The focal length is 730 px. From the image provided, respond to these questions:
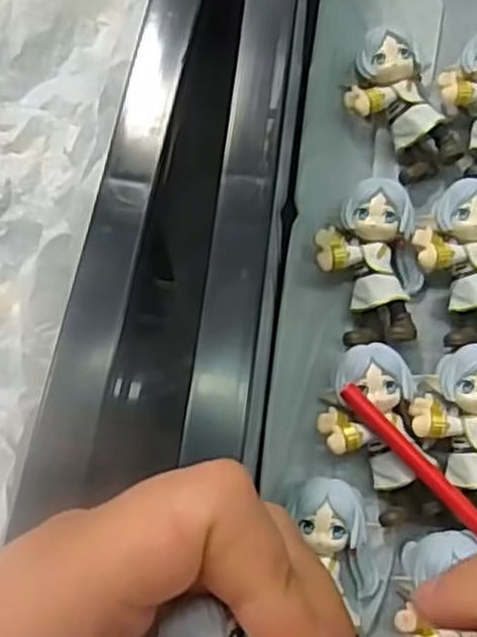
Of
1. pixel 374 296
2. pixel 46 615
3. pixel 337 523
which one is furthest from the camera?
pixel 374 296

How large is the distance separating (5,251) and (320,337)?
0.12 m

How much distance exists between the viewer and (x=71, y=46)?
0.965 feet

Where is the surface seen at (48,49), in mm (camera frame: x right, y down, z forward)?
(-74, -104, 290)

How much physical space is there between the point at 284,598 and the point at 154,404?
0.08 metres

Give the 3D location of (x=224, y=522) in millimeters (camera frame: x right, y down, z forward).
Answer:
(-2, 35, 123)

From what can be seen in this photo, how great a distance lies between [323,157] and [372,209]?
0.138 ft

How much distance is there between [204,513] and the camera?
0.402 feet

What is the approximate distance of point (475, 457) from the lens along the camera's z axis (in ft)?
0.82

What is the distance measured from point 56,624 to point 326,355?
179 millimetres

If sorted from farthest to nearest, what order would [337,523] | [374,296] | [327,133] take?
[327,133] > [374,296] > [337,523]

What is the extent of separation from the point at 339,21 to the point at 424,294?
0.13m

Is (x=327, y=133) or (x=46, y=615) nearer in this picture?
(x=46, y=615)

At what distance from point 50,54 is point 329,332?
153 mm

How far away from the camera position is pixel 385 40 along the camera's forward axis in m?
0.29

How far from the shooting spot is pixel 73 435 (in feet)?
0.63

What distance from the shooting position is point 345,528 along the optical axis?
239 mm

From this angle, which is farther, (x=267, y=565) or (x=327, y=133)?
(x=327, y=133)

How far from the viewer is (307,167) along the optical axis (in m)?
0.30

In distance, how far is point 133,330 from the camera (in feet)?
0.66

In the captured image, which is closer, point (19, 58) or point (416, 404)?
point (416, 404)

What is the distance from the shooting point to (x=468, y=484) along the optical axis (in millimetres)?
249

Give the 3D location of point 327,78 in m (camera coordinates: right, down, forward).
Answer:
(0.038, -0.101, 0.313)
